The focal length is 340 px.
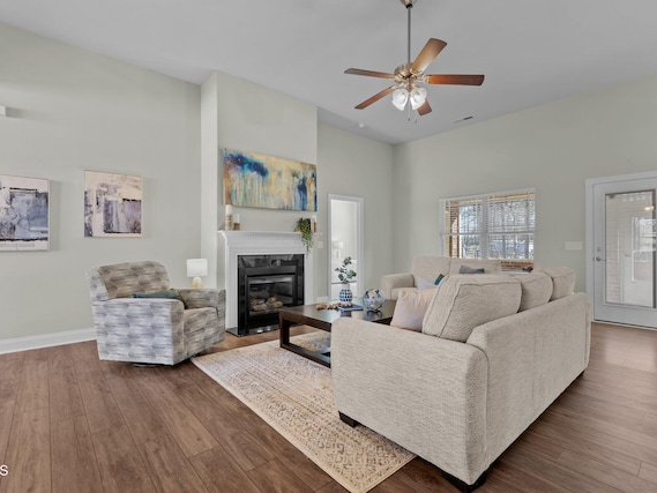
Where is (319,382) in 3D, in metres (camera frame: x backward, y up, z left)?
(-2.70, -1.08, 0.07)

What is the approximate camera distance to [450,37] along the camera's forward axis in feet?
11.5

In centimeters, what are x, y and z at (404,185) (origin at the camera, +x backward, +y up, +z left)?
(-718, 129, -162)

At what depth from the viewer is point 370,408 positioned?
185 centimetres

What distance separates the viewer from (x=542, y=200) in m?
5.25

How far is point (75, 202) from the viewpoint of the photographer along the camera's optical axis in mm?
3953

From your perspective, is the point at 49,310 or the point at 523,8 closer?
the point at 523,8

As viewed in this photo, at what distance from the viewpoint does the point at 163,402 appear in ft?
7.90

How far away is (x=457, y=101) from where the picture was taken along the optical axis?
5032 millimetres

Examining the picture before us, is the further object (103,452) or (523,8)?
(523,8)

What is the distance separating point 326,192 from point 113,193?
129 inches

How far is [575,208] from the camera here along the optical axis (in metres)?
4.90

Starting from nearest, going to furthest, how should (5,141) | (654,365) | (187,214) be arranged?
(654,365) → (5,141) → (187,214)

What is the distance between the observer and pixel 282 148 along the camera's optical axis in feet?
16.4

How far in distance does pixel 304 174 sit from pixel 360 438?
155 inches

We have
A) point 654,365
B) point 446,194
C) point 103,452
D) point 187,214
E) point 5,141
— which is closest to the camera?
point 103,452

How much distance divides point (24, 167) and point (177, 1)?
232 cm

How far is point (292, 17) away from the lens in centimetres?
330

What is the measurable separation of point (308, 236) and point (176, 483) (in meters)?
3.69

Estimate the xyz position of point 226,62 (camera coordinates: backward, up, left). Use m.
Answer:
(-4.19, 2.22, 1.22)

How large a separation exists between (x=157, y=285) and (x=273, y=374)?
66.7 inches

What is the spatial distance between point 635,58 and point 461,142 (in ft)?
8.66

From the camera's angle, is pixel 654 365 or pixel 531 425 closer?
pixel 531 425
